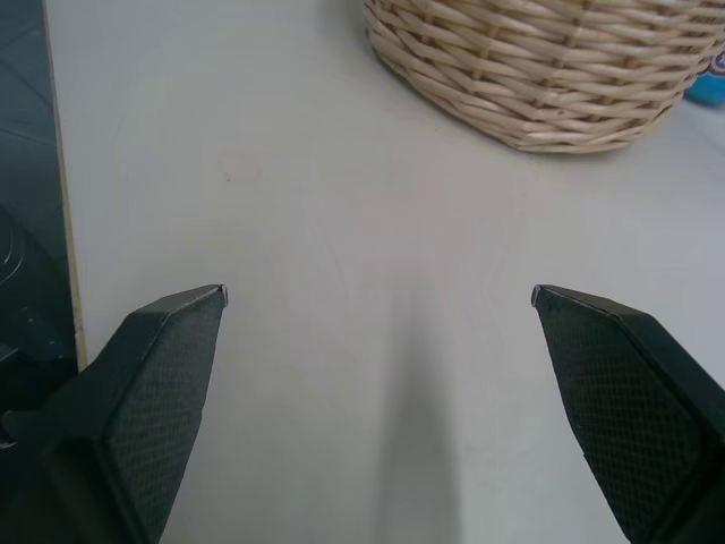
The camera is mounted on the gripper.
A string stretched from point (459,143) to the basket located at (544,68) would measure 49 mm.
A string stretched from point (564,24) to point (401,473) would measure 187 mm.
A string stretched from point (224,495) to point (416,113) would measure 194 mm.
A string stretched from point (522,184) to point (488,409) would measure 118 mm.
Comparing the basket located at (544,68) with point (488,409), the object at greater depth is the basket located at (544,68).
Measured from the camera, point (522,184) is 210 mm away.
